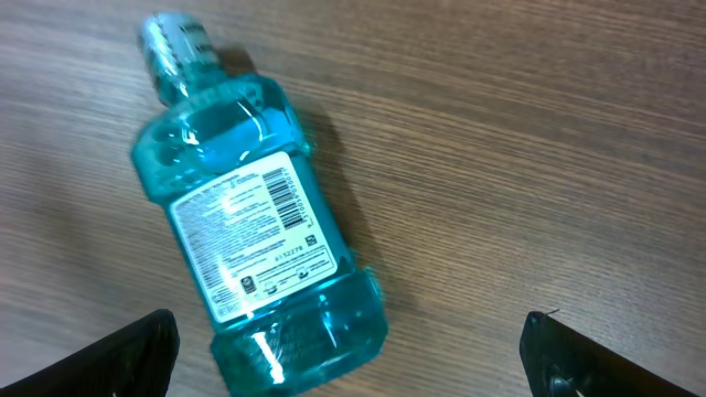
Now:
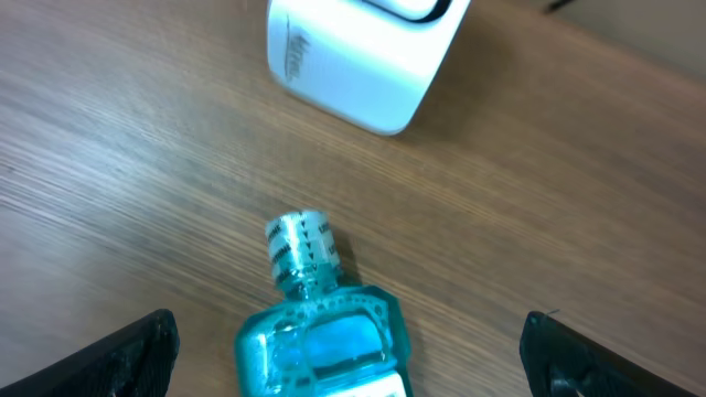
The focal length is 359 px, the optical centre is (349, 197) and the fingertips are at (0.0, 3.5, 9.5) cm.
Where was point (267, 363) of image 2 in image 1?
[155, 164]
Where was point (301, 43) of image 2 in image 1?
out of view
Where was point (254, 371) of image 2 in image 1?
[148, 174]
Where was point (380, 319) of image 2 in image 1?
[254, 100]
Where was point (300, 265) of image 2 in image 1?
[166, 67]
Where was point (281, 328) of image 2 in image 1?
[165, 133]
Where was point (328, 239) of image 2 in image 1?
[196, 39]
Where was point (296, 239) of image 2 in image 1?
[158, 43]
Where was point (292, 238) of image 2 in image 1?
[155, 44]
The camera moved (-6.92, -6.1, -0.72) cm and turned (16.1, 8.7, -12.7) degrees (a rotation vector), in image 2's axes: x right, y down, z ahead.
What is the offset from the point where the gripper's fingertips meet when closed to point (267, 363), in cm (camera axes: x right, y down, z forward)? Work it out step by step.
Match in image 1: (155, 164)
Lens distortion: small
With the camera's turn undone = (155, 164) rotated by (-16.1, -8.7, 12.7) degrees = (81, 214)
Disparity in x = 81 − 267 = -186 px
Pixels from centre = 81 − 349 = -268 px
Depth = (focal length × move right − pixels from centre × move ahead) ÷ disparity = (359 × (-6.92) − (-268) × (-0.72)) ÷ (-186) = (-2484.28 − 192.96) ÷ (-186) = -2677.24 ÷ (-186) = 14.4 cm
Right of the camera = (x − centre x) × depth ÷ focal length = (267 − 349) × 14.4 ÷ 359 = -3.3 cm
Down from the camera = (y − centre y) × depth ÷ focal length = (363 − 197) × 14.4 ÷ 359 = 6.7 cm
From the fingertips = (right, down, depth) − fingertips = (-3.3, 6.7, 14.4) − (0.0, 3.5, 9.5) = (-3.3, 3.2, 4.9) cm
Between the fingers? no
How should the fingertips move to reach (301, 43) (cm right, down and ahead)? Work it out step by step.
Match in image 1: out of view, so can't triangulate
Depth ≈ 18.0 cm
Right of the camera = (x − centre x) × depth ÷ focal length = (301 − 349) × 18.0 ÷ 359 = -2.4 cm
Down from the camera = (y − centre y) × depth ÷ focal length = (43 − 197) × 18.0 ÷ 359 = -7.7 cm
From the fingertips = (right, down, depth) − fingertips = (-2.4, -7.7, 18.0) − (0.0, 3.5, 9.5) = (-2.4, -11.2, 8.5) cm
Between the fingers? no
